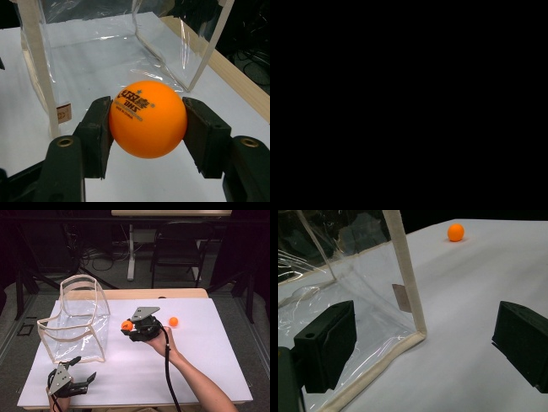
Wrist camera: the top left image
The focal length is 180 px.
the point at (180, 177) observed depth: 24.4 cm
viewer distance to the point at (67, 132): 25.6 cm
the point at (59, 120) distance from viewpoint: 22.5 cm
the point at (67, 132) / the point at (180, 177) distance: 16.6 cm
